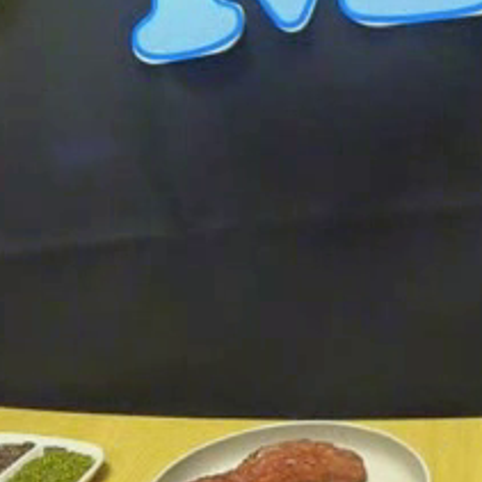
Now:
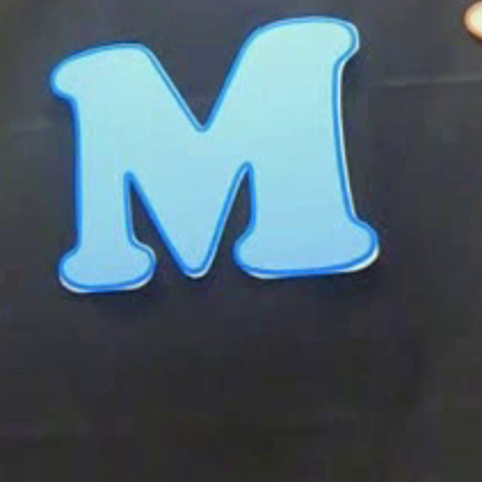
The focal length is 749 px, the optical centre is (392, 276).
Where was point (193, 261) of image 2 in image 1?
[289, 13]
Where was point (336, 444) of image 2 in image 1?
[473, 236]
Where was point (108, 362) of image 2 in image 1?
[190, 144]
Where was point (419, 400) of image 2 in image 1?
out of view
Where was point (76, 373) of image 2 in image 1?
[153, 161]
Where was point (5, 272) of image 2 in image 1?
[72, 55]
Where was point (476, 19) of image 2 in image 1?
out of view
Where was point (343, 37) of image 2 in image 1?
out of view
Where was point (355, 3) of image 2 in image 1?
out of view
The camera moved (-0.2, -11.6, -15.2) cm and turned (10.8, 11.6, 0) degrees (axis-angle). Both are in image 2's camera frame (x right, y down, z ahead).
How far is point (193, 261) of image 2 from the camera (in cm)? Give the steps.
Same point in image 1: (289, 13)
Lens distortion: too large to triangulate
Depth: about 74.8 cm
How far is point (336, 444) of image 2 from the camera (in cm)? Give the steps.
Same point in image 1: (473, 236)
Lens distortion: too large to triangulate
Depth: about 76.6 cm
